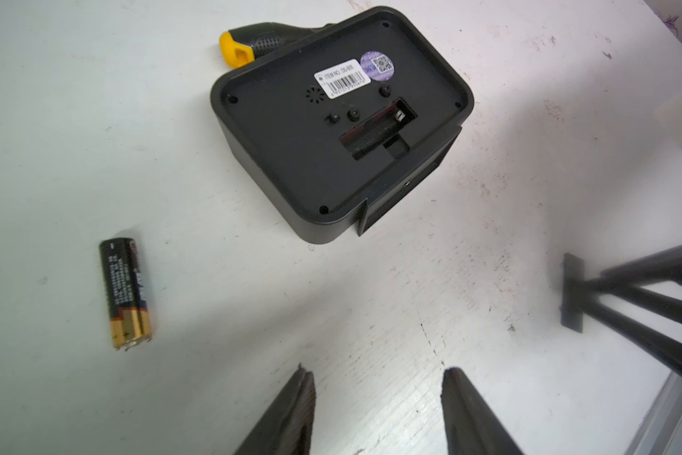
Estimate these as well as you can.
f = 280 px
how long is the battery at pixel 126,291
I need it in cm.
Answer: 5.0 cm
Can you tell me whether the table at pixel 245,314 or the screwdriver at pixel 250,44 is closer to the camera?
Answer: the table
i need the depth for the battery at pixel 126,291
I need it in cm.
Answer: 13.4 cm
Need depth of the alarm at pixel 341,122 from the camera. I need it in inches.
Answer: 6.5 in
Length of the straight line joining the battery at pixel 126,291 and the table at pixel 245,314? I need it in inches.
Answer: 2.1 in
